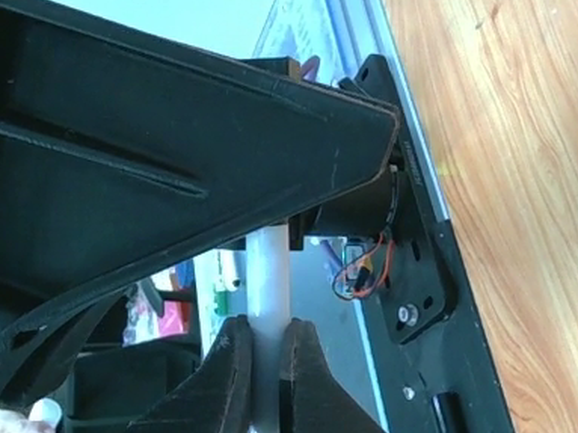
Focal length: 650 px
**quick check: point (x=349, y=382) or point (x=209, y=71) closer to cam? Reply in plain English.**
From the camera's viewpoint, the closer of point (x=349, y=382) and point (x=209, y=71) is point (x=209, y=71).

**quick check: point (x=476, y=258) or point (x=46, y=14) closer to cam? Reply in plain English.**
From the camera's viewpoint, the closer of point (x=476, y=258) and point (x=46, y=14) is point (x=46, y=14).

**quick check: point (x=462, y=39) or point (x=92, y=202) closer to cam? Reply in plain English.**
From the camera's viewpoint, the closer of point (x=462, y=39) and point (x=92, y=202) is point (x=92, y=202).

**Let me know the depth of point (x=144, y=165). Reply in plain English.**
Point (x=144, y=165) sits 0.123 metres from the camera.

